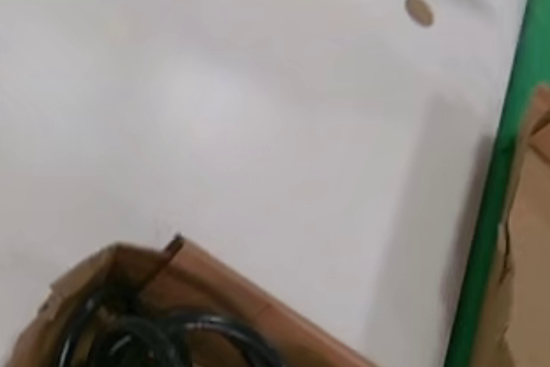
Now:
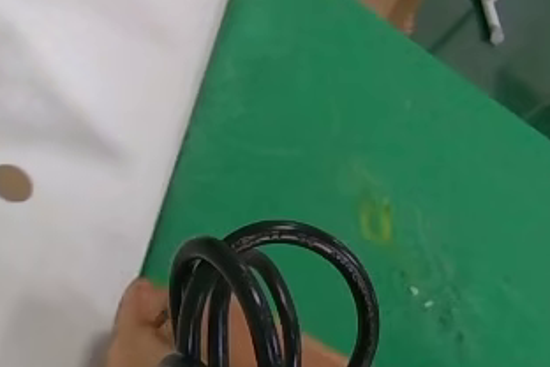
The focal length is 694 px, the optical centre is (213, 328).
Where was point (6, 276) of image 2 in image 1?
[422, 77]
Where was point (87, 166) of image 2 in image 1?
[464, 11]
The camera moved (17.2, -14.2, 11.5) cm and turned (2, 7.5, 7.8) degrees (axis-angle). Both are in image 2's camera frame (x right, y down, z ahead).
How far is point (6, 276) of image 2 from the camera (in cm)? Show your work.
In image 1: (422, 77)
Lens distortion: small
Corrected for the turn = (422, 77) rotated by (-2, -7.5, -7.8) degrees = (292, 91)
Disparity in x = 292 - 6 = 286 px
Pixels from centre = 292 - 213 = 79 px
Depth = (focal length × move right - pixels from centre × move ahead) / disparity = (694 × 17.2 - 79 × 11.5) / 286 = (11936.8 - 908.5) / 286 = 11028.3 / 286 = 38.6 cm
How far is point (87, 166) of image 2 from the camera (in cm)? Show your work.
In image 1: (464, 11)
Lens distortion: small
Corrected for the turn = (464, 11) rotated by (-2, -7.5, -7.8) degrees = (322, 26)
Disparity in x = 322 - 87 = 235 px
Pixels from centre = 322 - 213 = 109 px
Depth = (focal length × move right - pixels from centre × move ahead) / disparity = (694 × 17.2 - 109 × 11.5) / 235 = (11936.8 - 1253.5) / 235 = 10683.3 / 235 = 45.5 cm
